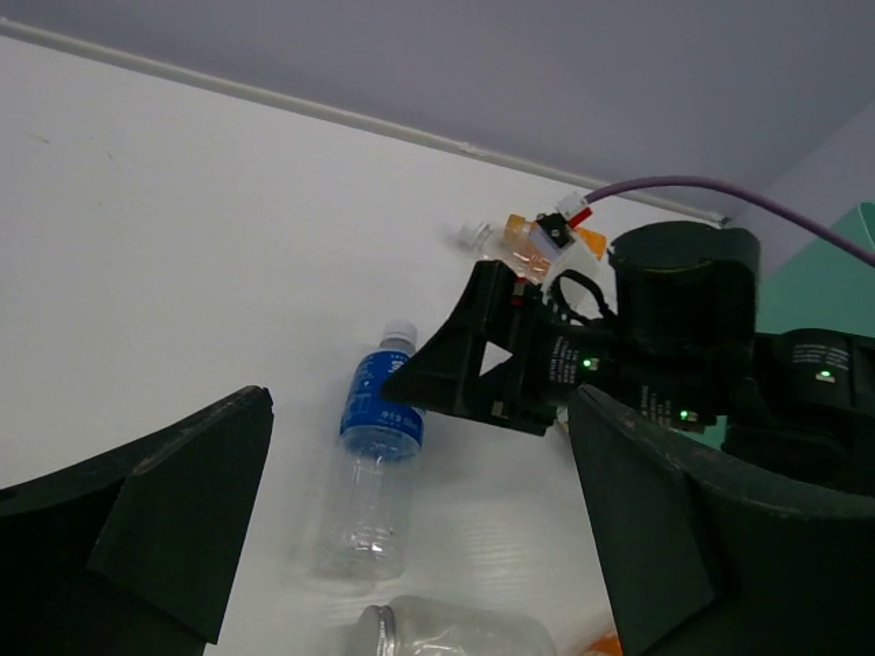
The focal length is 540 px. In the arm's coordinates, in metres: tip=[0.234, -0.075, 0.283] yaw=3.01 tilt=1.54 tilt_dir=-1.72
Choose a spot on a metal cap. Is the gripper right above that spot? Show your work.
Metal cap: pixel (372, 636)
Going straight down, the gripper lands at: (267, 592)
Error right in the picture ≈ 0.062 m
Error up in the picture ≈ -0.029 m
Picture right, in the arm's axes = (cos(yaw), sin(yaw)) = (cos(3.01), sin(3.01)) = (-0.991, 0.131)
Picture up, in the arm's axes = (-sin(yaw), cos(yaw)) = (-0.131, -0.991)
Move = error right × picture right + error up × picture up = 0.062 × (-0.991, 0.131) + (-0.029) × (-0.131, -0.991) = (-0.058, 0.037) m
New position = tip + move = (0.234, -0.075) + (-0.058, 0.037) = (0.176, -0.038) m
Distance to move = √((-0.058)² + 0.037²) = 0.069 m
Lined up (within 0.02 m)? 0.069 ≥ 0.02, so no
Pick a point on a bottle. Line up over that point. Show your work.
Bottle: pixel (378, 447)
Going straight down, the gripper lands at: (267, 592)
Error right in the picture ≈ 0.059 m
Error up in the picture ≈ 0.100 m
Picture right, in the arm's axes = (cos(yaw), sin(yaw)) = (cos(3.01), sin(3.01)) = (-0.991, 0.131)
Picture up, in the arm's axes = (-sin(yaw), cos(yaw)) = (-0.131, -0.991)
Move = error right × picture right + error up × picture up = 0.059 × (-0.991, 0.131) + 0.100 × (-0.131, -0.991) = (-0.072, -0.091) m
New position = tip + move = (0.234, -0.075) + (-0.072, -0.091) = (0.162, -0.166) m
Distance to move = √((-0.072)² + (-0.091)²) = 0.116 m
Lined up before moving (within 0.02 m)? 0.116 ≥ 0.02, so no
